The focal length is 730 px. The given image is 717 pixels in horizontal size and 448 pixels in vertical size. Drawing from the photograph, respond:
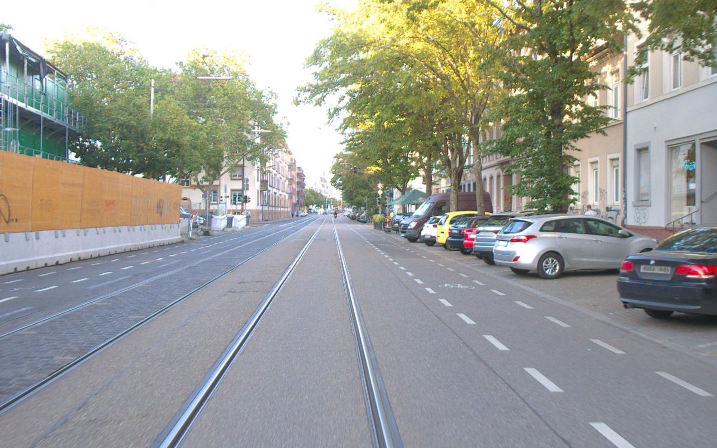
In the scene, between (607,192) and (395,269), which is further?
(607,192)

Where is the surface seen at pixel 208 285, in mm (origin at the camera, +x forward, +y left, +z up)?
(15720, 3230, -1259)

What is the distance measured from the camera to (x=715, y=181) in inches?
856

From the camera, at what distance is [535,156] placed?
20.5 m

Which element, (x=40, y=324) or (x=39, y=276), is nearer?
(x=40, y=324)

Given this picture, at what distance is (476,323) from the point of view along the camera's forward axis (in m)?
10.7

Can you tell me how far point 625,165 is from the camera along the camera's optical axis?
27195mm

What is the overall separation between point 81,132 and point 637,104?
32540 millimetres

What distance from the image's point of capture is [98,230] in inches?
1027

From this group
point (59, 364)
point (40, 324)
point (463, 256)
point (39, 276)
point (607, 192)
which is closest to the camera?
point (59, 364)

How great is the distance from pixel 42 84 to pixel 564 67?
2730 centimetres

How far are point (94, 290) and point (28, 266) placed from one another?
20.4 ft

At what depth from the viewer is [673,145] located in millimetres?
23623

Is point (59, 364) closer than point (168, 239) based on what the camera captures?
Yes

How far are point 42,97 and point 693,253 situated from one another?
33.9m

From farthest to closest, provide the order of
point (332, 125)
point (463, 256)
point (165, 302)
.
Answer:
point (332, 125) > point (463, 256) > point (165, 302)

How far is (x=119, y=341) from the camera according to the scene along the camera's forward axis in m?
8.90

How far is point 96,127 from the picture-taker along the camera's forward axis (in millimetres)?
42958

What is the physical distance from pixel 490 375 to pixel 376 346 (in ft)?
5.62

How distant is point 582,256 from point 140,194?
67.0 ft

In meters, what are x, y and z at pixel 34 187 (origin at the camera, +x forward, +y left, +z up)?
(20.48, 9.10, 0.97)

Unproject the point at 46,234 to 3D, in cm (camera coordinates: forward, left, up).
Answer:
(2137, 915, -28)

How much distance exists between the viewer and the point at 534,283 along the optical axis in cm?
1665
